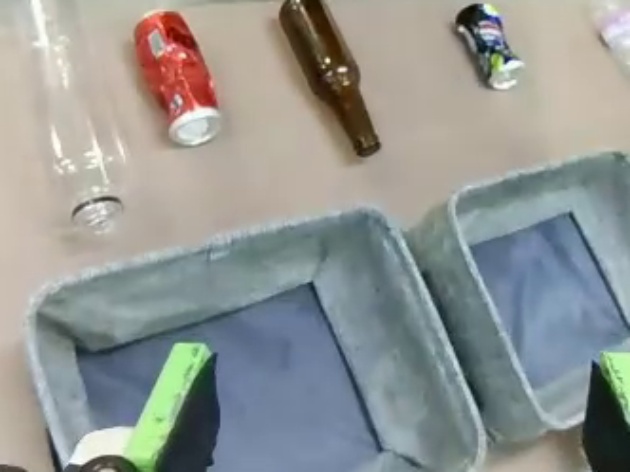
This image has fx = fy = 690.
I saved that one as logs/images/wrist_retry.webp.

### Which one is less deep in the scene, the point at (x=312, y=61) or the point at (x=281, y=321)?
The point at (x=281, y=321)

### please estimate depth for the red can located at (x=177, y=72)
About 24.0 in

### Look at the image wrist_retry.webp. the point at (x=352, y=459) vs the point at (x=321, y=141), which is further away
The point at (x=321, y=141)

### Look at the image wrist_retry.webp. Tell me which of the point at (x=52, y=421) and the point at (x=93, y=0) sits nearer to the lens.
The point at (x=52, y=421)

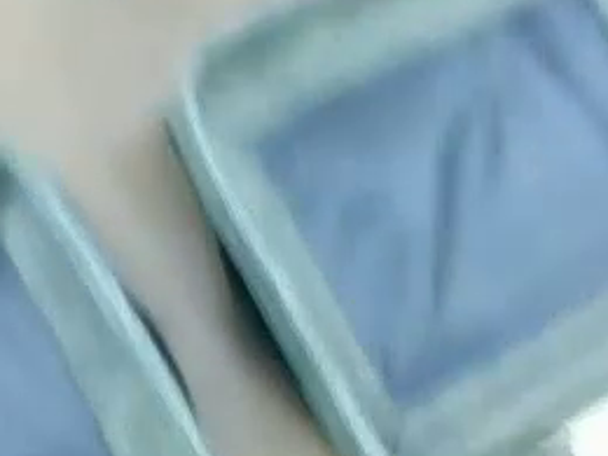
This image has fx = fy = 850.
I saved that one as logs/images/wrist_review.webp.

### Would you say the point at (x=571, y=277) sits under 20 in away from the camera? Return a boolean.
True

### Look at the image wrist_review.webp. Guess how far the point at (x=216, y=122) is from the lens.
About 15.4 in

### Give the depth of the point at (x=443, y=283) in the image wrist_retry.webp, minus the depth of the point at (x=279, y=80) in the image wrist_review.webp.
7.4 in

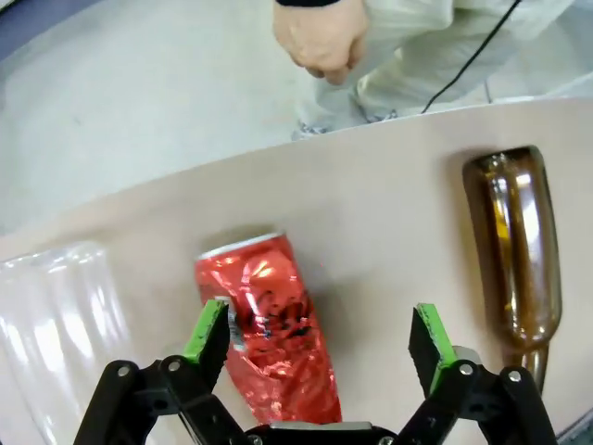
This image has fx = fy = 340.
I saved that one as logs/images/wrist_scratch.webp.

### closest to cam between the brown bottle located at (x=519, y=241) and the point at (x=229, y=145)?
The brown bottle located at (x=519, y=241)

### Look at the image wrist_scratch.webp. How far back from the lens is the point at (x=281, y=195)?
About 7.9 in

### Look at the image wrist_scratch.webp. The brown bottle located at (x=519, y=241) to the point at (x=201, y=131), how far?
About 43.0 in

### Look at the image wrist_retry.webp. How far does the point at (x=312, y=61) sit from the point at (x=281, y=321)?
About 10.9 in

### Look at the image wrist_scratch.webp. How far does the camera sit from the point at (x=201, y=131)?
About 43.1 in

